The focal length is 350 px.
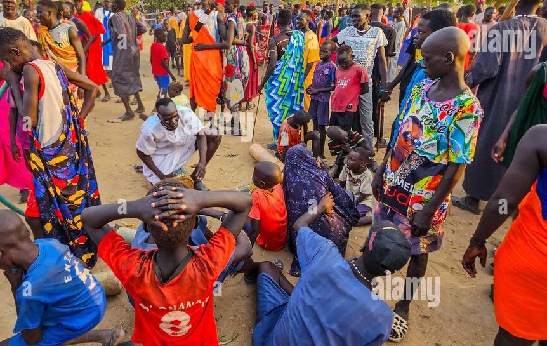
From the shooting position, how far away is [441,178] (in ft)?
7.34

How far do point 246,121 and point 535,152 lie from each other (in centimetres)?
564

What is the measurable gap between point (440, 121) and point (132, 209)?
1796 millimetres

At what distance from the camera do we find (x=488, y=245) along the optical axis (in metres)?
3.75

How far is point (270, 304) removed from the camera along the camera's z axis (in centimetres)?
244

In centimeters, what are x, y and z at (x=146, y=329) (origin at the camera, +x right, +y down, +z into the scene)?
(-64, 78, 168)

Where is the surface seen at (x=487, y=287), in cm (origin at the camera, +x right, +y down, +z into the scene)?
(168, 91, 316)

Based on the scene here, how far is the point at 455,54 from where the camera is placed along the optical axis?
212cm

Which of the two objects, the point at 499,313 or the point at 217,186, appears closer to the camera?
the point at 499,313

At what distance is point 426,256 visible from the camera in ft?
8.56

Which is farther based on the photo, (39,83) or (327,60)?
(327,60)

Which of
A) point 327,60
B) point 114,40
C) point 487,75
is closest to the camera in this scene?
point 487,75

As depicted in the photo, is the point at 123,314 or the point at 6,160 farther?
the point at 6,160

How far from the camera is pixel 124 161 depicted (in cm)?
476

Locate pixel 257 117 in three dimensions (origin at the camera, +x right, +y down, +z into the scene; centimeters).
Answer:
(-38, -120, 738)

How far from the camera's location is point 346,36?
5.11m

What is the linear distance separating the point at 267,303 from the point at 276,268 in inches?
14.9

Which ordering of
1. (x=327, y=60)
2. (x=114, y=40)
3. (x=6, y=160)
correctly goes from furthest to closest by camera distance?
(x=114, y=40), (x=327, y=60), (x=6, y=160)

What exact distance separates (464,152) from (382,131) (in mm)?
3796

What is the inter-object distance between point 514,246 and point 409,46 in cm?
284

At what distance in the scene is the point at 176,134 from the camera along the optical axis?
3401 mm

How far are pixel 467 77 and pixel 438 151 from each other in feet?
8.98

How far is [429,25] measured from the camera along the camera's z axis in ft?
11.5
